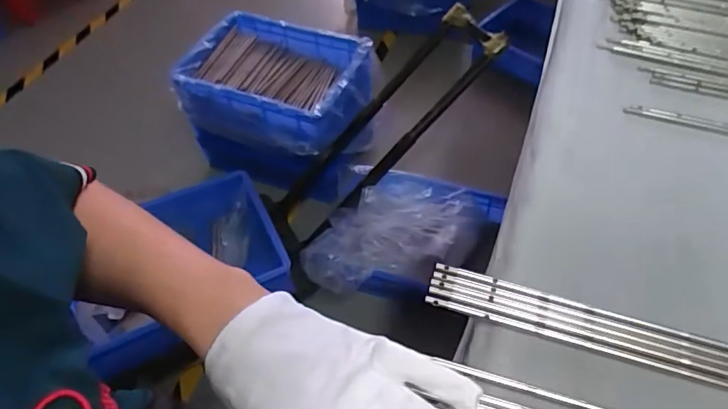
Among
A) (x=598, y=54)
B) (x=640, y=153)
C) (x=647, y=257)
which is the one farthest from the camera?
(x=598, y=54)

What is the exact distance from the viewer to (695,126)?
16.87 inches

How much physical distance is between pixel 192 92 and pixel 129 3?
0.839 meters

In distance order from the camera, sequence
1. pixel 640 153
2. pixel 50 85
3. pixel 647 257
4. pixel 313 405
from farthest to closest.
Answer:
1. pixel 50 85
2. pixel 640 153
3. pixel 647 257
4. pixel 313 405

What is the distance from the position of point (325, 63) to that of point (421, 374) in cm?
110.9

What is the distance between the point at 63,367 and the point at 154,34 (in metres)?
1.761

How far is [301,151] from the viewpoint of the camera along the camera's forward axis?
3.767 ft

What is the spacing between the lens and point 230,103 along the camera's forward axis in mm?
1159

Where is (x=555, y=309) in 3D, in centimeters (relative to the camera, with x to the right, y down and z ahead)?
(12.9, 7.0, 32.5)

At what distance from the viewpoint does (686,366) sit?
300 mm

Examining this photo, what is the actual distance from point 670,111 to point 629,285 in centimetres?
19.2

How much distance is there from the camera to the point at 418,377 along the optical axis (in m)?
0.293

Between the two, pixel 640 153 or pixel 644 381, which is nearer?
pixel 644 381

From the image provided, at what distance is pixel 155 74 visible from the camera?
1.718m

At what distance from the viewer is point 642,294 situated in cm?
34.0

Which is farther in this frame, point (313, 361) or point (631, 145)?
point (631, 145)

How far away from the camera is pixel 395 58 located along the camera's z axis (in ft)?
5.620

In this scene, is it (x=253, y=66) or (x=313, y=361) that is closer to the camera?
(x=313, y=361)

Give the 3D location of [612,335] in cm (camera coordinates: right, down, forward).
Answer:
(16.2, 8.6, 31.3)

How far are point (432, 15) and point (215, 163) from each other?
868mm

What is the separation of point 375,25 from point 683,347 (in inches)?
65.59

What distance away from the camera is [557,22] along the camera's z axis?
0.536 meters

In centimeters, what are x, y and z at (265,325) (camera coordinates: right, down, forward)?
(-5.5, 6.9, 28.7)
